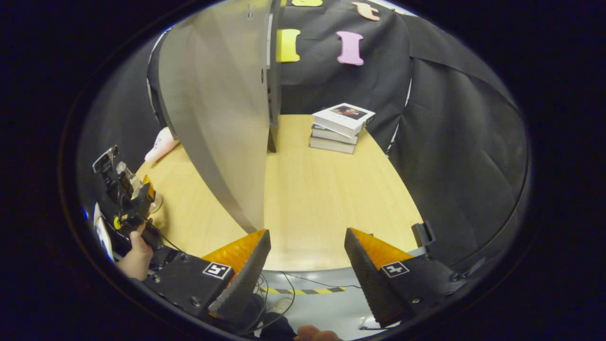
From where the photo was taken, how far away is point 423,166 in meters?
0.705

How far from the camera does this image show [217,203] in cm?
32.6

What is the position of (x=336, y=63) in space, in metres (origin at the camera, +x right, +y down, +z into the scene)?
(0.166, -0.648, 0.563)

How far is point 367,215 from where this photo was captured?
0.321 metres

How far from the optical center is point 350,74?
60.7cm

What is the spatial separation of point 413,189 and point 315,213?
2.787 feet

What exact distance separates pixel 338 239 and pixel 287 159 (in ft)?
0.975

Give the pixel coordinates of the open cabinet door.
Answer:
[222, 118]

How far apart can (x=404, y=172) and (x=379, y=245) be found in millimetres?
987

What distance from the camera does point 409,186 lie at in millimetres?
841

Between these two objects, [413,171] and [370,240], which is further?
[413,171]

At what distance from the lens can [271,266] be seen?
0.772 feet

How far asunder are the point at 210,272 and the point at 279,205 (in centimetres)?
28.4

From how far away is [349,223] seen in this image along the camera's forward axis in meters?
0.308

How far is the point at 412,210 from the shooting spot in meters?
0.320

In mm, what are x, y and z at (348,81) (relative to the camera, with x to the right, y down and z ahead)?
(234, -558, 635)

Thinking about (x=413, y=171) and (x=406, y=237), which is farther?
(x=413, y=171)

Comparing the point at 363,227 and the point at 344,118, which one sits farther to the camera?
the point at 344,118
